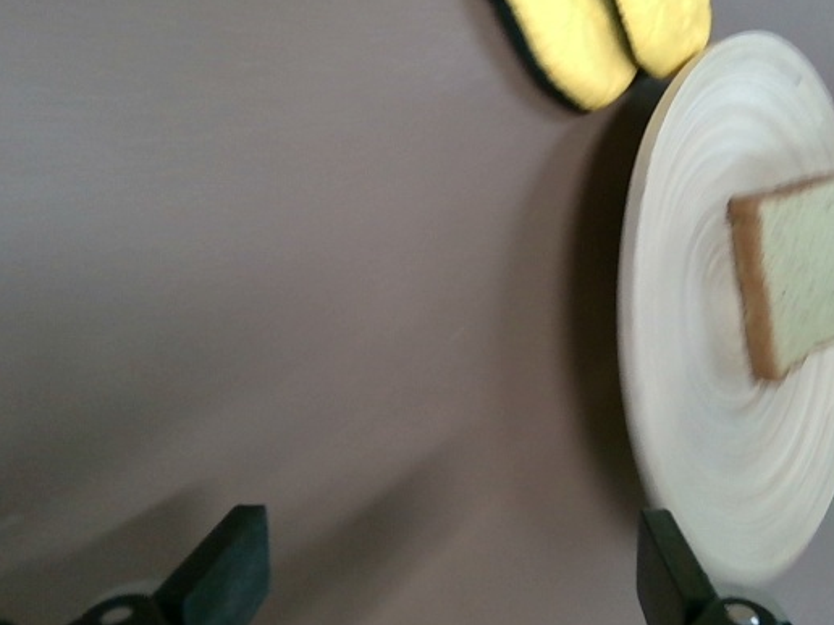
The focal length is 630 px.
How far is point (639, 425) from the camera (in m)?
0.251
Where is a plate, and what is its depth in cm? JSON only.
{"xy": [739, 454], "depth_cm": 35.0}
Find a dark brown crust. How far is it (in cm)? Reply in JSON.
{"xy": [742, 209], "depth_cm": 34.7}
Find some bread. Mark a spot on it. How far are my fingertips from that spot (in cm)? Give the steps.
Where the fingertips would meet: at (455, 521), depth ≈ 16.4 cm
Bread: at (807, 238), depth ≈ 38.1 cm
Forward = object depth - fingertip depth = 38.1 - 16.4 = 21.7 cm
Right of the fingertips ≈ 20.1 cm
Down from the fingertips ≈ -9.1 cm
Straight-line distance = √(forward² + right² + down²) = √(21.7² + 20.1² + (-9.1)²) = 30.9 cm
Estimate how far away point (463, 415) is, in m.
0.240
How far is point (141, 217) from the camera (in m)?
0.165
